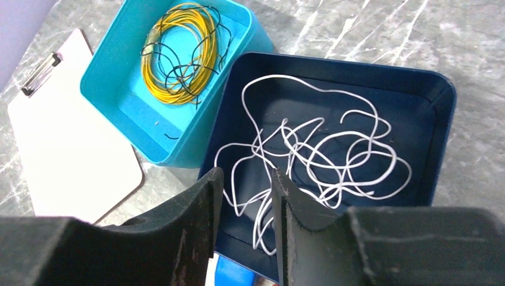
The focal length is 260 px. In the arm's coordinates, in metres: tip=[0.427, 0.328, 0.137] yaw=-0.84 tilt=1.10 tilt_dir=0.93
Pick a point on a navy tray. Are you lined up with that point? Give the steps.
Navy tray: at (411, 95)
Going straight down, the gripper lands at: (295, 182)
Gap right in the image ≈ 0.110 m
Gap up in the image ≈ 0.078 m
Image right, in the arm's axes = (cos(yaw), sin(yaw)) = (cos(-0.84), sin(-0.84)) = (0.667, -0.745)
Image up, in the arm's axes = (-sin(yaw), cos(yaw)) = (0.745, 0.667)
Move = gap right × image right + gap up × image up = 0.110 × (0.667, -0.745) + 0.078 × (0.745, 0.667) = (0.131, -0.030) m
New position = tip + move = (0.427, 0.328) + (0.131, -0.030) = (0.558, 0.298) m
Distance to move = √(0.131² + (-0.030)²) = 0.134 m
Lined up (within 0.02 m)? 0.134 ≥ 0.02, so no
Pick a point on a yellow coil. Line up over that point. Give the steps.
Yellow coil: at (193, 19)
Going straight down, the gripper lands at: (295, 182)
Gap right in the image ≈ -0.122 m
Gap up in the image ≈ 0.206 m
Image right, in the arm's axes = (cos(yaw), sin(yaw)) = (cos(-0.84), sin(-0.84)) = (0.667, -0.745)
Image up, in the arm's axes = (-sin(yaw), cos(yaw)) = (0.745, 0.667)
Move = gap right × image right + gap up × image up = -0.122 × (0.667, -0.745) + 0.206 × (0.745, 0.667) = (0.072, 0.228) m
New position = tip + move = (0.427, 0.328) + (0.072, 0.228) = (0.499, 0.556) m
Distance to move = √(0.072² + 0.228²) = 0.239 m
Lined up already (within 0.02 m)? 0.239 ≥ 0.02, so no
